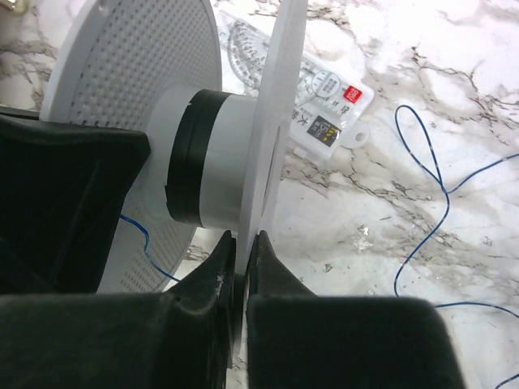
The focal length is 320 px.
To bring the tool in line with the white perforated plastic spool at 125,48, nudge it left.
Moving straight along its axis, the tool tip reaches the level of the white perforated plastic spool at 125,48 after 4.1 cm.
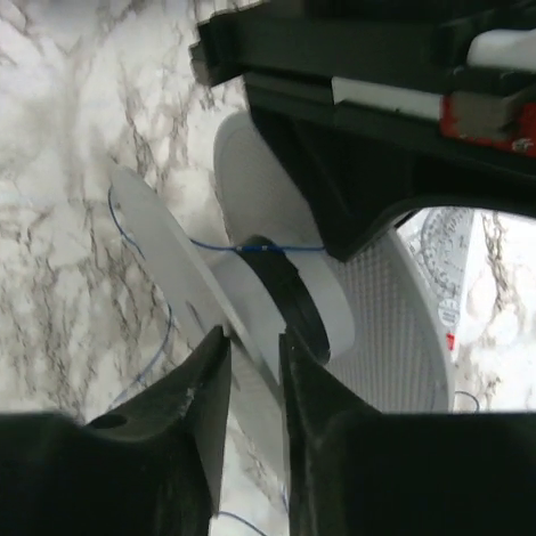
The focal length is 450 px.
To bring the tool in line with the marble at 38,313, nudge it left.
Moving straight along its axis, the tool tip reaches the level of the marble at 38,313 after 9.6 cm.
